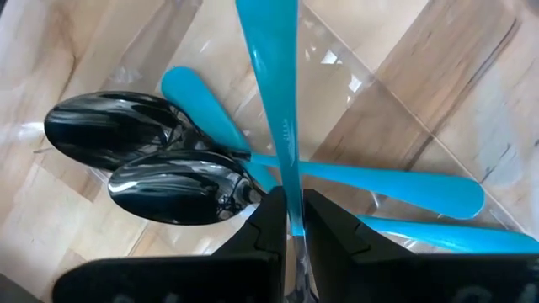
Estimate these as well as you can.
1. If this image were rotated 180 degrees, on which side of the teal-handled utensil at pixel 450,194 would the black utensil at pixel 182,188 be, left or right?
Right
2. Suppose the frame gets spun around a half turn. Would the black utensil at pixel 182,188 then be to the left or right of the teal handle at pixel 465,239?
Right
